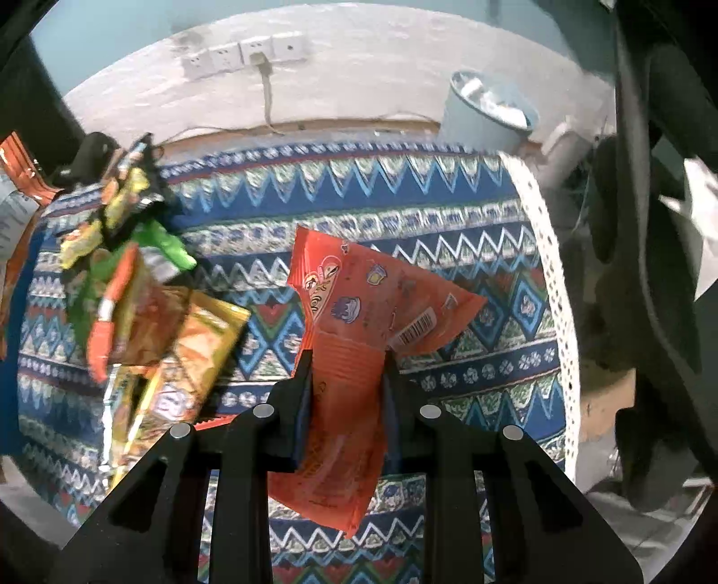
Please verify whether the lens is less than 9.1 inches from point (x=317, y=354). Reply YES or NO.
YES
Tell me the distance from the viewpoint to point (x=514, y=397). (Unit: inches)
6.5 inches
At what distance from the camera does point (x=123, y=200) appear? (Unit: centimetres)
18.2 centimetres
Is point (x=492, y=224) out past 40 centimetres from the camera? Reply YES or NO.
NO
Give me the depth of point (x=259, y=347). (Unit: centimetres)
19.5 centimetres
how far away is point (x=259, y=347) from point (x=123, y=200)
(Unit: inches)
7.4 inches
